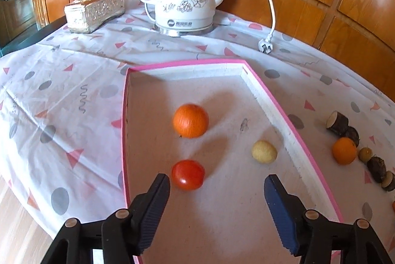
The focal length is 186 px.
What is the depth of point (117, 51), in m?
0.312
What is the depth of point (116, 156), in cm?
17.9
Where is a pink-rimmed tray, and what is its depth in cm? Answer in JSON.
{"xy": [290, 140], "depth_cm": 21.1}
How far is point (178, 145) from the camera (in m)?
0.199
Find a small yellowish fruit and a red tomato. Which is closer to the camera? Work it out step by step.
Small yellowish fruit: at (264, 152), depth: about 18.9 cm
Red tomato: at (187, 174), depth: about 15.6 cm
Depths: 15.6 < 18.9
Closer: red tomato
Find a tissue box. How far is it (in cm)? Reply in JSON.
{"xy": [94, 10], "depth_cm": 34.1}
